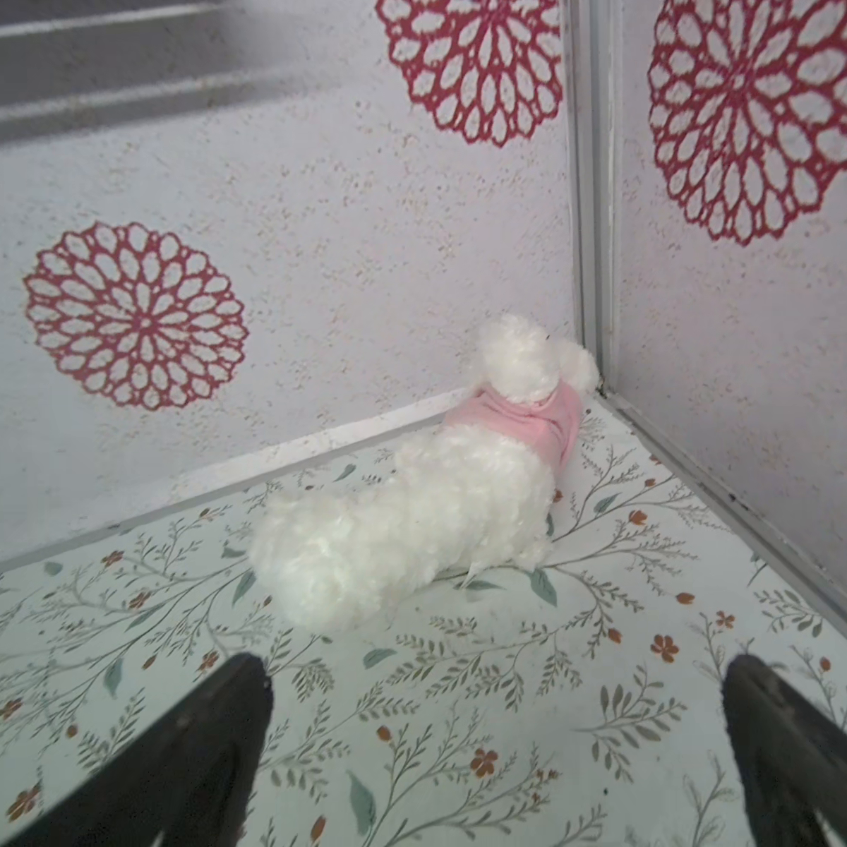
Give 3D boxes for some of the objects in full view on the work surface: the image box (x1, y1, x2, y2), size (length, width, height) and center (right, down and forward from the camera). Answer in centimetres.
white fluffy stuffed toy: [248, 315, 599, 632], [28.4, 8.3, 16.2], [3.8, 3.4, 33.5] cm

